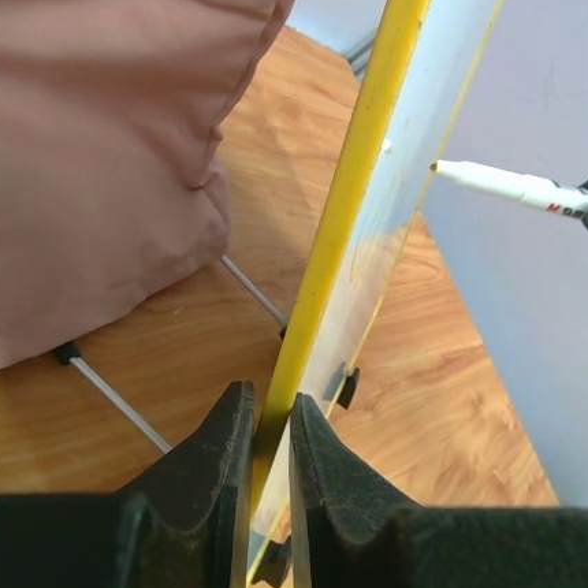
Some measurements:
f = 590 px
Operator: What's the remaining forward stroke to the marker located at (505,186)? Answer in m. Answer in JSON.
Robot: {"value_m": 0.073}
